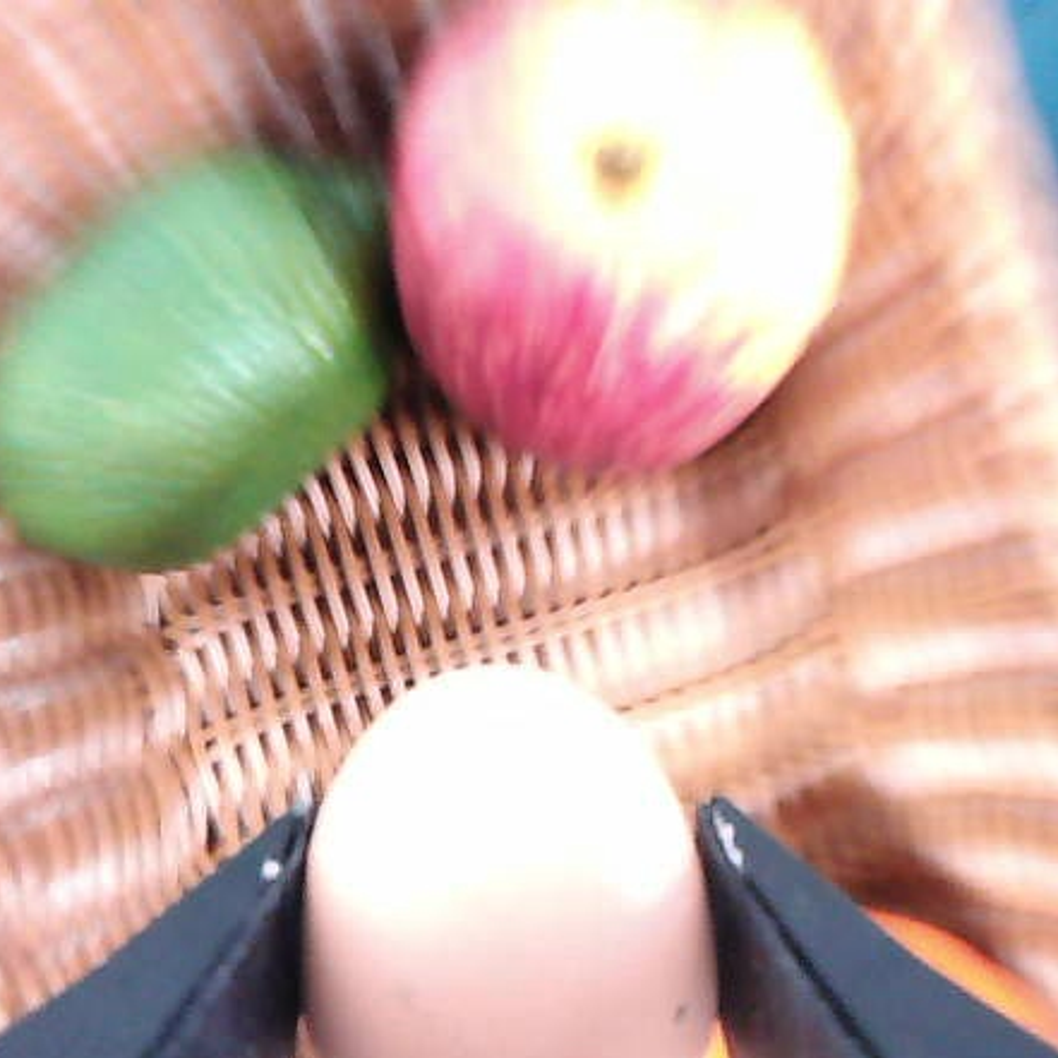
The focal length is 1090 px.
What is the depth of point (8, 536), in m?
0.195
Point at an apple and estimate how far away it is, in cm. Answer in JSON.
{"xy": [622, 173], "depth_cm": 15.1}
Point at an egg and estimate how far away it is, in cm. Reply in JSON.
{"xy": [512, 960], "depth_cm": 9.7}
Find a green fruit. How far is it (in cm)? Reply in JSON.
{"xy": [190, 370], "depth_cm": 16.9}
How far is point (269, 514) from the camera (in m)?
0.201
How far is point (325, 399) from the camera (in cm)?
18.5
